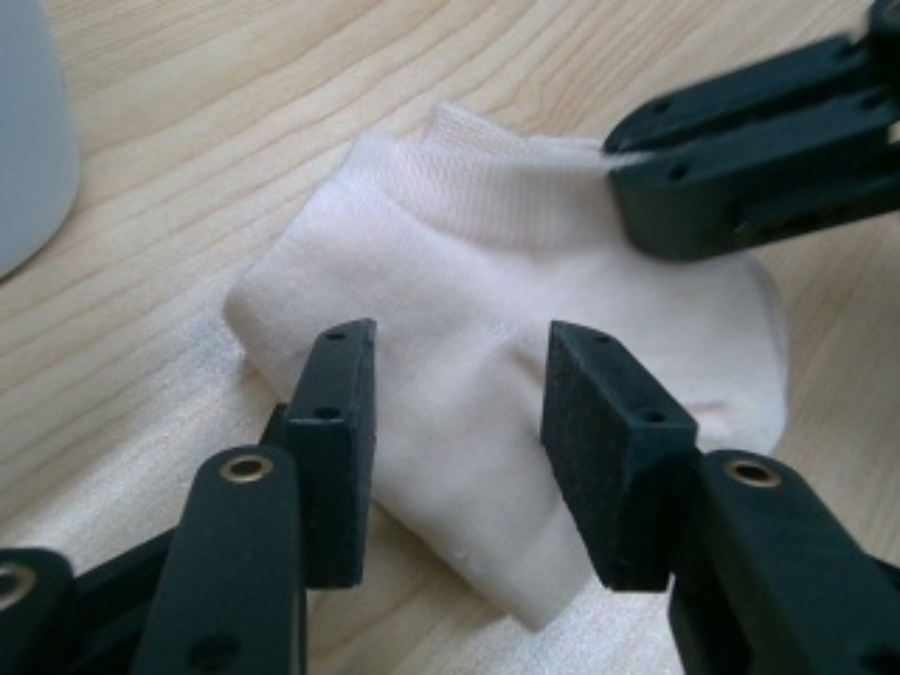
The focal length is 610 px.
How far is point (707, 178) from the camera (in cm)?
9.7
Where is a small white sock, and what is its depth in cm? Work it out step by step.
Location: (468, 282)
Endpoints: (382, 504), (621, 231)
Size in the image = √((621 - 382)² + (504 - 231)²) = 363 px
Physical size ≈ 6.4 cm
Depth = focal length × physical size / size in the image = 610 × 6.4 / 363 = 10.8 cm
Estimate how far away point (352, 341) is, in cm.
8.4
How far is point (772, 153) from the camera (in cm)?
9.2
